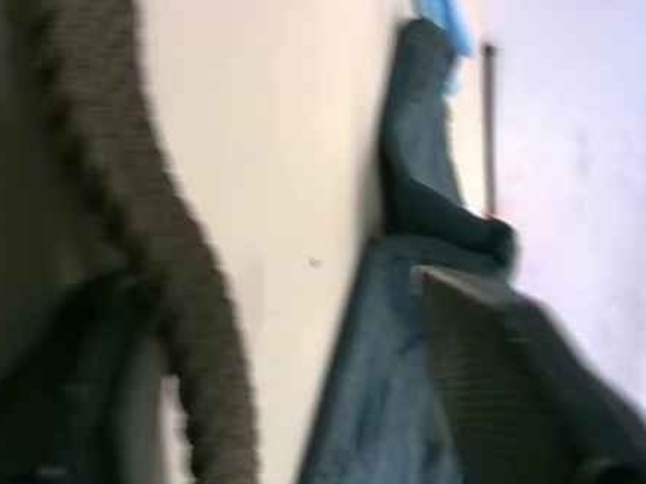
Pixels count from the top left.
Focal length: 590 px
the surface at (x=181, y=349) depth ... 3.1 in.
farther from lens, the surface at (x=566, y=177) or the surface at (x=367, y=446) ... The surface at (x=566, y=177).
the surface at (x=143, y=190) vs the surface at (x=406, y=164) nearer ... The surface at (x=143, y=190).
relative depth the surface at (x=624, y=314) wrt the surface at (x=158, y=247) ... 28.3 in.
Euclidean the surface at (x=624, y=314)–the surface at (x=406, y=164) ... 26.4 in.
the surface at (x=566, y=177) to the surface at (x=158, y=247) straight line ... 27.6 in.
